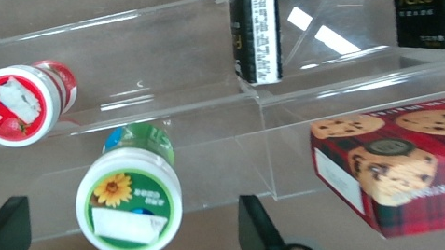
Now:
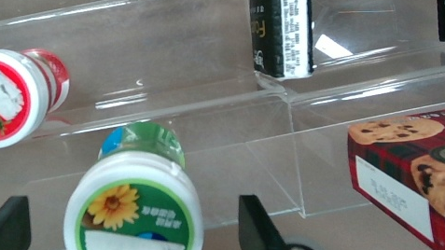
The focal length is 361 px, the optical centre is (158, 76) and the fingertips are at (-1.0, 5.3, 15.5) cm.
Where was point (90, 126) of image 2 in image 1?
[96, 126]
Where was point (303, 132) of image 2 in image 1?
[279, 129]
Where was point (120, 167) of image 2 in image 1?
[117, 160]
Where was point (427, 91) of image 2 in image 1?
[382, 92]
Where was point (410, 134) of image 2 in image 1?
[356, 130]
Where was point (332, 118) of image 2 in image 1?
[302, 116]
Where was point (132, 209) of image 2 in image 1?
[127, 191]
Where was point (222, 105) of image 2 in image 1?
[204, 108]
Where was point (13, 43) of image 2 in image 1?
[28, 56]
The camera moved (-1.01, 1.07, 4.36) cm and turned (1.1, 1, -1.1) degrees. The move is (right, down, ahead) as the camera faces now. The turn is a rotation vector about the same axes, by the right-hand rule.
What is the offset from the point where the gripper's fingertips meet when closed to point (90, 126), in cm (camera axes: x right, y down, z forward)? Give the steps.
Match in image 1: (96, 126)
Lens distortion: small
Without the rotation = (96, 126) rotated by (-1.1, -1, 1.1) degrees = (88, 132)
Parallax in y = 132 - 126 = 6 px, too small to triangulate
Depth ~ 23.1 cm
Right of the camera = (x - centre x) * depth / focal length = (90 - 158) * 23.1 / 361 = -4.4 cm
Down from the camera = (y - centre y) * depth / focal length = (126 - 76) * 23.1 / 361 = 3.2 cm
Offset = (right, down, depth) - fingertips = (-4.4, 3.2, 23.1) - (-1.0, 5.3, 15.5) = (-3.4, -2.1, 7.6) cm
If I closed now, would that point be between the fingertips? no
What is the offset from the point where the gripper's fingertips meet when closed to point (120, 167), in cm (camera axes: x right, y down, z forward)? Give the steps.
Match in image 1: (117, 160)
Lens distortion: small, but the shift is too small to rely on once the turn is undone
Depth ~ 13.9 cm
Right of the camera = (x - centre x) * depth / focal length = (120 - 158) * 13.9 / 361 = -1.5 cm
Down from the camera = (y - centre y) * depth / focal length = (167 - 76) * 13.9 / 361 = 3.5 cm
Offset = (right, down, depth) - fingertips = (-1.5, 3.5, 13.9) - (-1.0, 5.3, 15.5) = (-0.5, -1.8, -1.6) cm
If I closed now, would that point be between the fingertips? no
